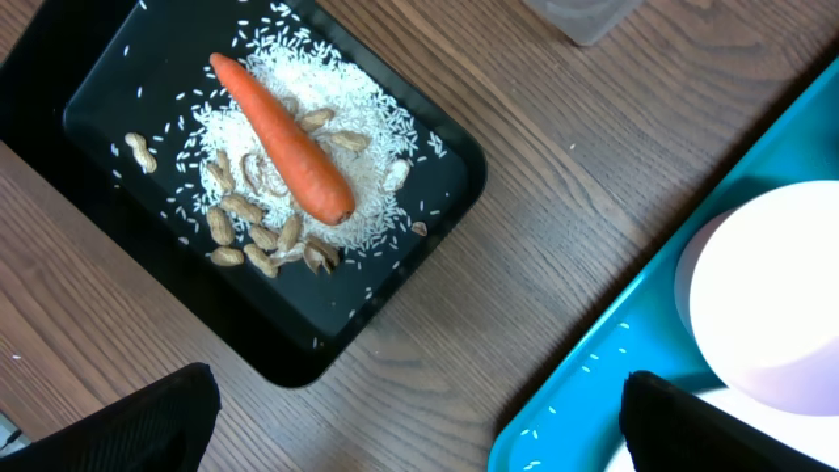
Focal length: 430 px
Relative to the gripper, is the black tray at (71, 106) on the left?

Yes

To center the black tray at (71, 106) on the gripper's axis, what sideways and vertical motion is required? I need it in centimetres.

24.6 cm left; 2.4 cm up

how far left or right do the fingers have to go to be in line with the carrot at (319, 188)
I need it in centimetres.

5.7 cm left

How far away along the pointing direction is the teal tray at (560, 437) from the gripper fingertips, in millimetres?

Roughly 120 mm

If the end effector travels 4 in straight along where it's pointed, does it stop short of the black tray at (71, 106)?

Yes

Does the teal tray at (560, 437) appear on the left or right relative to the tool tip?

Right

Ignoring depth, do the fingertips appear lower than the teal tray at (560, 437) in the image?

No

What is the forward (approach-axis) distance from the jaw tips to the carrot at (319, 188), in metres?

Roughly 0.158 m

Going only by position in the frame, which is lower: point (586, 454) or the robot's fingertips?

Point (586, 454)

